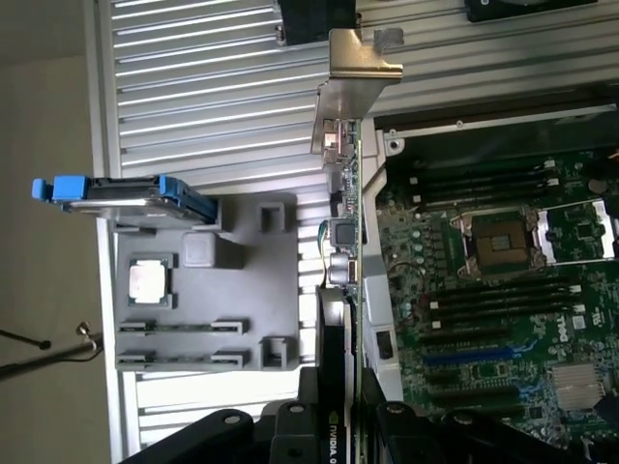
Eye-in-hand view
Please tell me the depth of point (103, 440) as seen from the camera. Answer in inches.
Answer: 51 inches
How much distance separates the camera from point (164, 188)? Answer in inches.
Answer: 12 inches
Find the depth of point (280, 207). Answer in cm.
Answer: 42 centimeters
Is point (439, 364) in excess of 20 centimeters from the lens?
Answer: yes
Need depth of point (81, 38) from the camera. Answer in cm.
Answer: 145 centimeters
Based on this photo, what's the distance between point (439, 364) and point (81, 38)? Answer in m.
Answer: 1.72 meters
